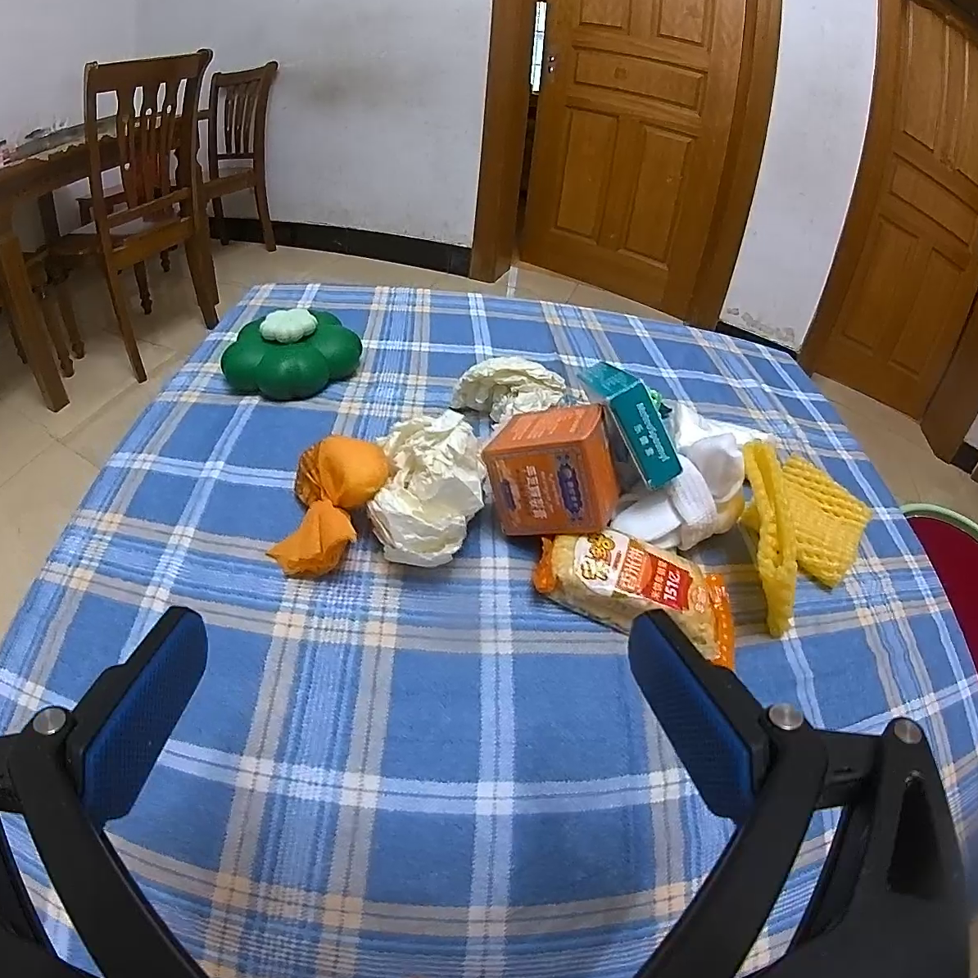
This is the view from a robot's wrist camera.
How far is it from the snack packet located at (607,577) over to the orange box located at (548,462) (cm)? 5.5 centimeters
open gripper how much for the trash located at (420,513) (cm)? 4.0 centimeters
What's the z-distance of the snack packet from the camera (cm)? 19.9 centimeters
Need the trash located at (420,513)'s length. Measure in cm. 6.7 centimeters
